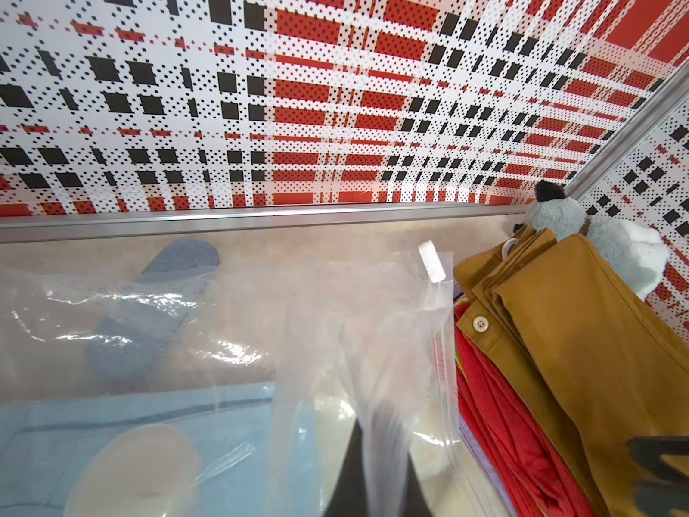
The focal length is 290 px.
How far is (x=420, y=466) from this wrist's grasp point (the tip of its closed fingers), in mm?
286

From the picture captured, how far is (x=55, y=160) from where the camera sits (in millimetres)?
378

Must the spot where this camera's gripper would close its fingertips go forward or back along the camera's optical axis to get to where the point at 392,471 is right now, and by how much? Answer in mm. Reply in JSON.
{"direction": "back", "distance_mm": 28}

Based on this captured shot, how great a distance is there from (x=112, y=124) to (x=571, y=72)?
0.654 meters

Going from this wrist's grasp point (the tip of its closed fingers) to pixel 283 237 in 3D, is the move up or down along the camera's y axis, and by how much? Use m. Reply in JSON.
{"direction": "up", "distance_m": 0.080}

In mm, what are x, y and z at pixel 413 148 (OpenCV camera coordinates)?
(124, -182, 499)

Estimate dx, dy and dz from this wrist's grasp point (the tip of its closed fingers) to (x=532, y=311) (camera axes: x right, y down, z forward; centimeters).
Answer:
(17.3, -0.1, 16.9)

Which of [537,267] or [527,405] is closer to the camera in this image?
[527,405]

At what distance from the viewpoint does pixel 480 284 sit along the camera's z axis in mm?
299

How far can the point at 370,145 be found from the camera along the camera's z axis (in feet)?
1.553

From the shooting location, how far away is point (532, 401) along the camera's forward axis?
0.251 meters

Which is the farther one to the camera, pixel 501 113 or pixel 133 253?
pixel 501 113

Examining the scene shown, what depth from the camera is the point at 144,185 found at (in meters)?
0.435

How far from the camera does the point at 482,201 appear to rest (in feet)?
2.094

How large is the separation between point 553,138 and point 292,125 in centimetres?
51.3

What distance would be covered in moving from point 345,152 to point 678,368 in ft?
1.550

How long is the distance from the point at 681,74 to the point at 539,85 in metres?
0.293

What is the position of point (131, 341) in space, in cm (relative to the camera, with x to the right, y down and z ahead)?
(-21.5, 7.9, 32.0)

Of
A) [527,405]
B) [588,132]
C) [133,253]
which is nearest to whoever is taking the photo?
[527,405]

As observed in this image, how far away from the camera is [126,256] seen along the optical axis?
0.391 metres

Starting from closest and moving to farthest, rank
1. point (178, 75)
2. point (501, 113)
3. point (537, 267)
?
point (537, 267) < point (178, 75) < point (501, 113)

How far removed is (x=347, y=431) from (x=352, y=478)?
0.880ft

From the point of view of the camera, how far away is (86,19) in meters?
0.281

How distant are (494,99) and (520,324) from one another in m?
0.369

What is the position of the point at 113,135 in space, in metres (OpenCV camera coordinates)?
(-0.270, -0.136, 0.370)

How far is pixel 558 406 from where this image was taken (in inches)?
9.58
